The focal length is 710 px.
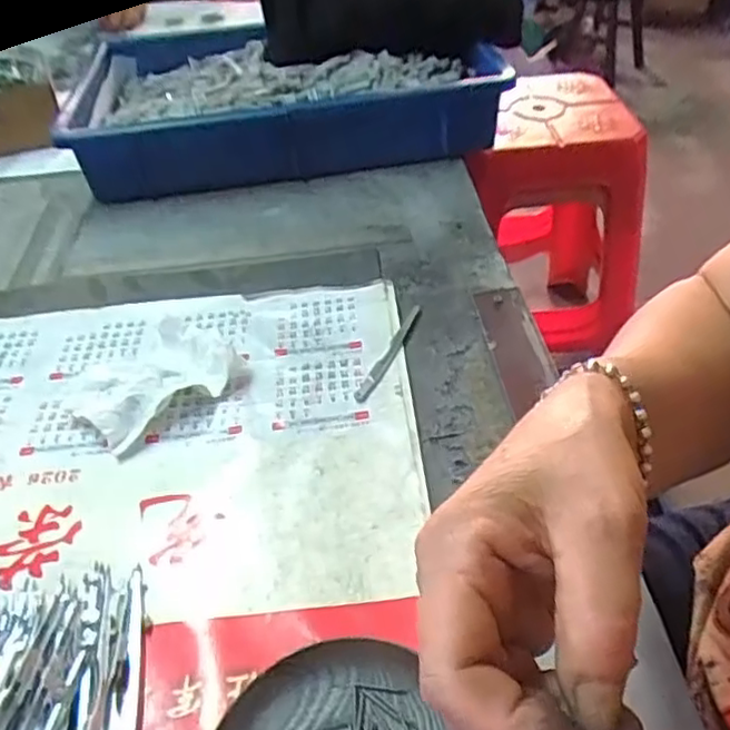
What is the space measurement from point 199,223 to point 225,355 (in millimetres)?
240

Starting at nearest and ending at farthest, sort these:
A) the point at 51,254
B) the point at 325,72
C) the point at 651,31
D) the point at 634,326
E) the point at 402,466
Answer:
1. the point at 634,326
2. the point at 402,466
3. the point at 51,254
4. the point at 325,72
5. the point at 651,31

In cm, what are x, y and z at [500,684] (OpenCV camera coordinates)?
(3.6, 8.4, 18.7)

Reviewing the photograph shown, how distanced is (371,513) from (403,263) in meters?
0.26

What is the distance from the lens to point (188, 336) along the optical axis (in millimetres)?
501

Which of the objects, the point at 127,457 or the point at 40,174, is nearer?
the point at 127,457

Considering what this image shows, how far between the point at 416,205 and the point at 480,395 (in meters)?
0.25

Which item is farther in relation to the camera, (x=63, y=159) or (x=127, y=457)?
(x=63, y=159)

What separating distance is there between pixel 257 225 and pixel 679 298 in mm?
393

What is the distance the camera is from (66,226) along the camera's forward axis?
68.6cm

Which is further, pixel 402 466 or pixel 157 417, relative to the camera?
pixel 157 417

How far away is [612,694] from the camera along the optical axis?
7.56 inches

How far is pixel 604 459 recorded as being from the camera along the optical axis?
219mm

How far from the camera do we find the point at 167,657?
347 mm

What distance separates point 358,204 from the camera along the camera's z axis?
2.180 feet

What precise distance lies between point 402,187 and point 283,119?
0.433ft

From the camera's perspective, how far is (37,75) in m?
0.85

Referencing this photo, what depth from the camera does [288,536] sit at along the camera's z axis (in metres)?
0.39

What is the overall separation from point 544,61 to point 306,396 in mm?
2181

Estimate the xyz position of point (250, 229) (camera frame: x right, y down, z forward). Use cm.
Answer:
(-10.4, -12.3, 64.7)

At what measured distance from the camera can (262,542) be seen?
1.280ft

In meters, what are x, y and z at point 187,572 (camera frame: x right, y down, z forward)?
(-0.095, 0.111, 0.380)

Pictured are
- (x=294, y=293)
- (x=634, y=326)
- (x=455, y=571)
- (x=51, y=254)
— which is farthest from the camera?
(x=51, y=254)
